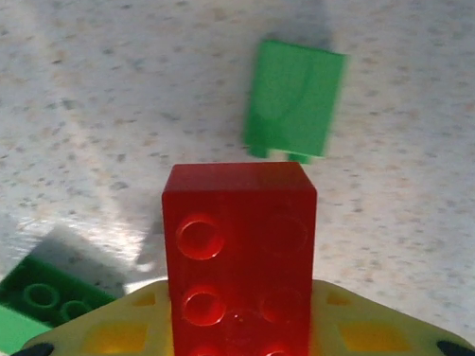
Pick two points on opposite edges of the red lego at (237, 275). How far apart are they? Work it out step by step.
Physical size ~ 3.0 cm
Edges: (168, 275), (311, 275)
Size in the image = 311 - 168 = 143 px
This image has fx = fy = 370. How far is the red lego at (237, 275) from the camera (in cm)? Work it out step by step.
Depth = focal length * physical size / size in the image = 370 * 3.0 / 143 = 7.8 cm
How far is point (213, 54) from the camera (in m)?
0.14
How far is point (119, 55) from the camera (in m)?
0.14
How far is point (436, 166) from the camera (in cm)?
15.9
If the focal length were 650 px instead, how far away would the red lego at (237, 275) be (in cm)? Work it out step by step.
Depth = focal length * physical size / size in the image = 650 * 3.0 / 143 = 13.6 cm
